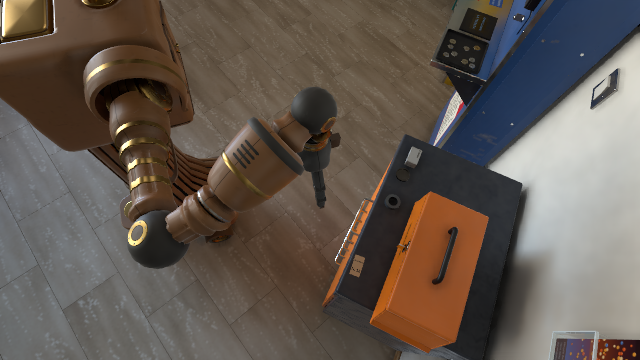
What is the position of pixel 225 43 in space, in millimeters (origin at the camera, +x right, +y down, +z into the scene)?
(-710, -1026, 2511)

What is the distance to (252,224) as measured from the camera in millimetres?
1939

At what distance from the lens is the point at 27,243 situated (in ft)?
5.986

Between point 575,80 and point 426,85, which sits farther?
point 426,85

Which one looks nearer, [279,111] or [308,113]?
[308,113]

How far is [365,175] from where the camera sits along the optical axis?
2.114 metres

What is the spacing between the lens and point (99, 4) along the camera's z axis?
0.739 m

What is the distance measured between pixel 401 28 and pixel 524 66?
1766 mm

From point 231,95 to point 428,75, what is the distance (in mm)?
1447

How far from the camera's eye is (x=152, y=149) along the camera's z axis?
64.9cm

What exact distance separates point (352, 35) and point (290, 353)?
2252 mm

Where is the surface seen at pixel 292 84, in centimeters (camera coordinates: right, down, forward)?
(-19.6, -68.2, 238.5)

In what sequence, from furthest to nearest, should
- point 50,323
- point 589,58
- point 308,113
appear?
1. point 50,323
2. point 589,58
3. point 308,113

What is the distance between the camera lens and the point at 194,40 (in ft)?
8.224

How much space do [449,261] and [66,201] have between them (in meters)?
2.101

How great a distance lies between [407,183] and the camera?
43.41 inches

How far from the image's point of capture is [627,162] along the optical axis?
73.0 cm

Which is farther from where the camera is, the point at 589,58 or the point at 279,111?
the point at 279,111

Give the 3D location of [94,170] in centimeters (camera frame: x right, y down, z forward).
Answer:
(-136.6, -5.8, 202.4)

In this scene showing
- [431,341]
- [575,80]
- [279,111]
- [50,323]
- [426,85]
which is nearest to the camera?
[431,341]

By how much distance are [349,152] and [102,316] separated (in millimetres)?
1634

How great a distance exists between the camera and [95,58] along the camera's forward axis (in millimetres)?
679

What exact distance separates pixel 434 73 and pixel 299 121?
2.283 metres
